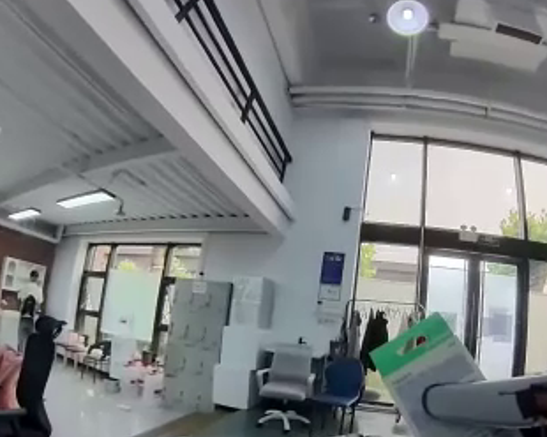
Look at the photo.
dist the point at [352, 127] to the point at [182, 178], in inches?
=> 109.1 inches.
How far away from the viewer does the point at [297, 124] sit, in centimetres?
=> 488.5 centimetres.
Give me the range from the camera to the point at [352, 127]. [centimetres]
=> 449.8 centimetres.
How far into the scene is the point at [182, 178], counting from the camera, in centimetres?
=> 344.5 centimetres.
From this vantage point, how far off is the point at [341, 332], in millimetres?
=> 3102 millimetres.
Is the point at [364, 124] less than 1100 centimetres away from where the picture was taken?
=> Yes.
